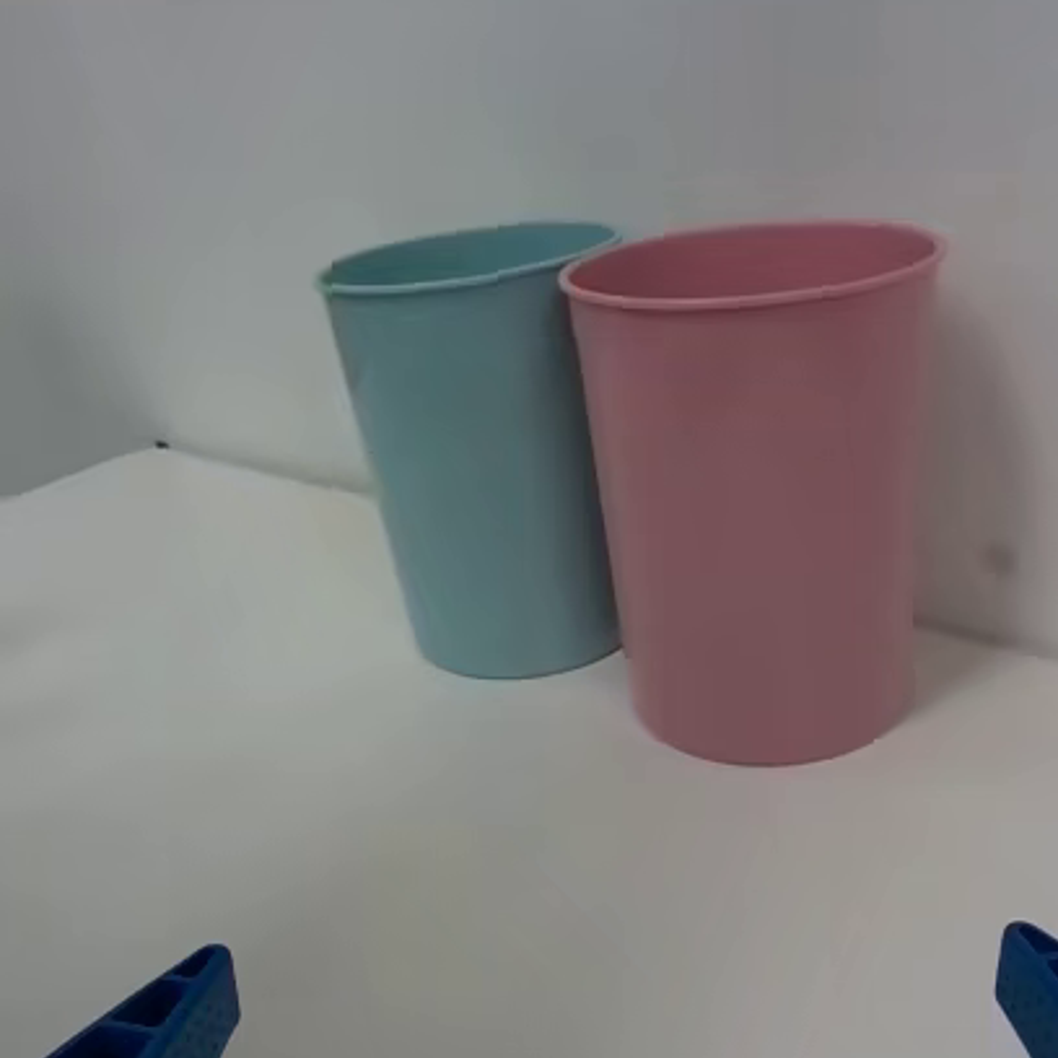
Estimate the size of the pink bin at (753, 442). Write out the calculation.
True size ≈ 26.5 cm
Edge pixels: (749, 225), (787, 761)
Size in the image = √((787 - 749)² + (761 - 225)²) = 537 px
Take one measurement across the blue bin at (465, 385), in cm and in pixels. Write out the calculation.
True size ≈ 26.0 cm
Edge pixels: (467, 232), (470, 675)
Size in the image = √((470 - 467)² + (675 - 232)²) = 443 px
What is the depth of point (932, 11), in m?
0.43
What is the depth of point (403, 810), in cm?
49.5
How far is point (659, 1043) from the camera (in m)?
0.36
